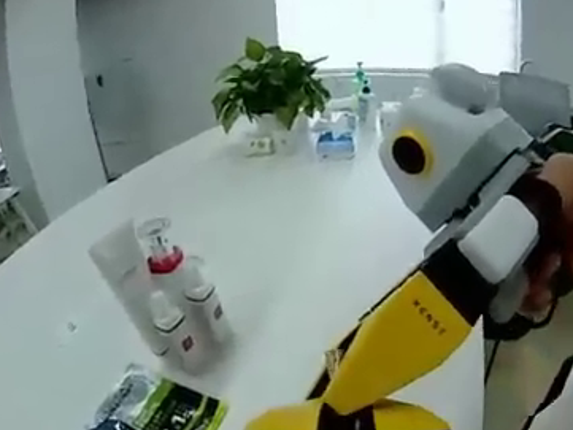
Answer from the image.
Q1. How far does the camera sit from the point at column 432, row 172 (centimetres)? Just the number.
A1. 16

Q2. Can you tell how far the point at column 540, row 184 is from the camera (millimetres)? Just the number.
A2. 107

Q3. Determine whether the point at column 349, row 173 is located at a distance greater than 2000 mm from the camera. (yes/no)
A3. no

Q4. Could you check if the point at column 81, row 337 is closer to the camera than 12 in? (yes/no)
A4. no

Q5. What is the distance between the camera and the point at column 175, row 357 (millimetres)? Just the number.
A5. 337

